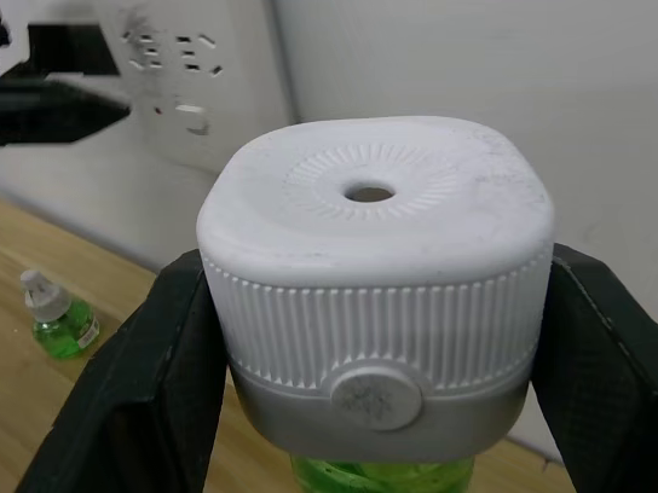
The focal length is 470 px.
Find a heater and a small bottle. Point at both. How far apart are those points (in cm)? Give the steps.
Heater: at (374, 265), depth ≈ 6.1 cm
Small bottle: at (52, 313), depth ≈ 35.6 cm
Offset in the image plane ≈ 23.0 cm
Depth offset = 35.6 - 6.1 = 29.5 cm
Distance = sqrt(offset in the image plane^2 + depth offset^2) = sqrt(23.0^2 + 29.5^2) = 37.4 cm
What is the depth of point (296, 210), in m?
0.073
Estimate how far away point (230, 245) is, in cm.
6.7
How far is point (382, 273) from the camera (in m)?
0.061
